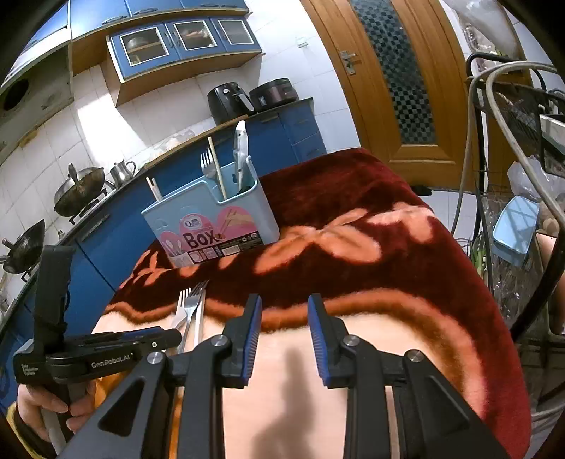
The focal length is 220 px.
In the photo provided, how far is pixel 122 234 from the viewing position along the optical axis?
25.86 inches

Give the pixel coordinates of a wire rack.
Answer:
(518,112)

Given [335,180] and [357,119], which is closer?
[335,180]

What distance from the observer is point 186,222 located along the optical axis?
0.915 feet

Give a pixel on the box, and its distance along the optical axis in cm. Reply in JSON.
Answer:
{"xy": [212, 226], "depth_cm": 27.9}

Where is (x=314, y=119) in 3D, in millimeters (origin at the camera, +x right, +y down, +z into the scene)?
(236, -941, 1415)

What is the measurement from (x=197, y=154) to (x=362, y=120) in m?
1.09

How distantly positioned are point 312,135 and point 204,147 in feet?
2.85

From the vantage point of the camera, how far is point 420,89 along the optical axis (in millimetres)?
847

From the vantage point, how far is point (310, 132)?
1400 millimetres

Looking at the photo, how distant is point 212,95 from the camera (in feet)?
3.50

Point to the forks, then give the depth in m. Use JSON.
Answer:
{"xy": [191, 307], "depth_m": 0.223}

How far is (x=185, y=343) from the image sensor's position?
0.19 metres

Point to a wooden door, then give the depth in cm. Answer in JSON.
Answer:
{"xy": [399, 88], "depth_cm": 92.8}

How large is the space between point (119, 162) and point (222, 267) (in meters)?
1.22

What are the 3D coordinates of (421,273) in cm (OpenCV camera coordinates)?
(11.5, 2.4, 15.3)

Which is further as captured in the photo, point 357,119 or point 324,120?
point 324,120

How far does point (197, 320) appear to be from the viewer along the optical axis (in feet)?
0.67

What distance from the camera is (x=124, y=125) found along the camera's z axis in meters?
0.90

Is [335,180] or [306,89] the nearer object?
[335,180]

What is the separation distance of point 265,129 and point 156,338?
119.7 cm
